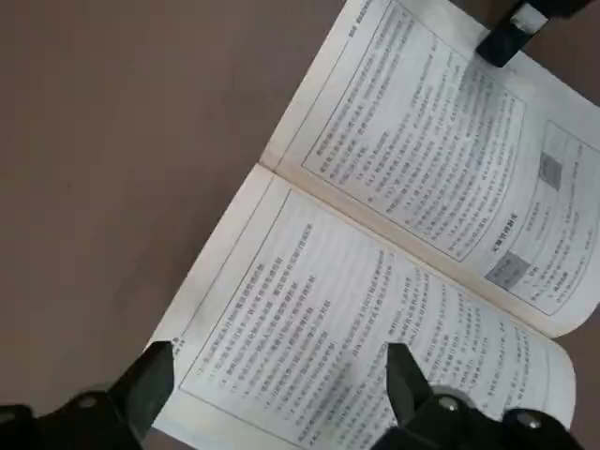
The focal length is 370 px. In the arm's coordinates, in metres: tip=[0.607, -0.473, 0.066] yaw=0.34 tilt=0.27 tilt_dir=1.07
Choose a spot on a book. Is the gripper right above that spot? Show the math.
Book: pixel (415, 208)
Where the gripper would land: (274, 332)
Offset right in the picture ≈ 0.086 m
Offset up in the picture ≈ 0.066 m
Picture right, in the arm's axes = (cos(yaw), sin(yaw)) = (cos(0.34), sin(0.34)) = (0.943, 0.333)
Picture up, in the arm's axes = (-sin(yaw), cos(yaw)) = (-0.333, 0.943)
Move = offset right × picture right + offset up × picture up = 0.086 × (0.943, 0.333) + 0.066 × (-0.333, 0.943) = (0.059, 0.091) m
New position = tip + move = (0.607, -0.473) + (0.059, 0.091) = (0.666, -0.382) m
Length of the move = √(0.059² + 0.091²) = 0.108 m
Lined up (within 0.02 m)? 0.108 ≥ 0.02, so no
